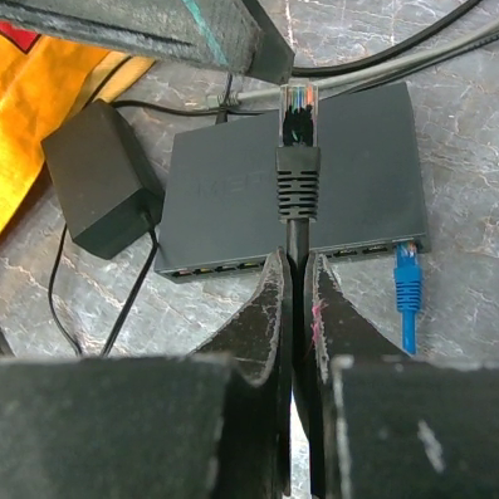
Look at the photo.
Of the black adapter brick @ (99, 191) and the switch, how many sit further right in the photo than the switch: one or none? none
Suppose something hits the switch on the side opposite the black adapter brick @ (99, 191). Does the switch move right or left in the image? left
